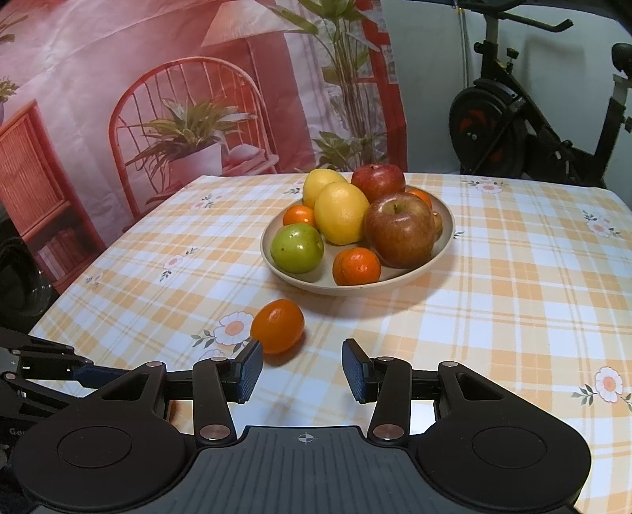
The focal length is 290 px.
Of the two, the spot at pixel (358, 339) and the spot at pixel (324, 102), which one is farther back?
the spot at pixel (324, 102)
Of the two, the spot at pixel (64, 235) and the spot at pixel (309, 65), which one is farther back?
the spot at pixel (309, 65)
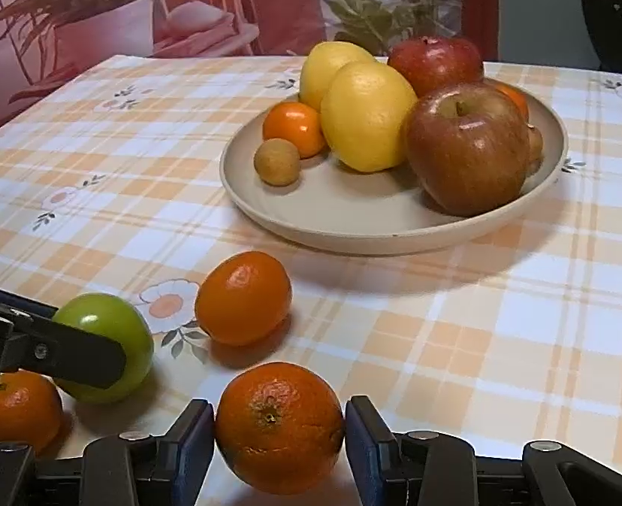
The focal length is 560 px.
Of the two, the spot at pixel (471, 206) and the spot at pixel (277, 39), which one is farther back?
the spot at pixel (277, 39)
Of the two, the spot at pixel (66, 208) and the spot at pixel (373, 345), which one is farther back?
the spot at pixel (66, 208)
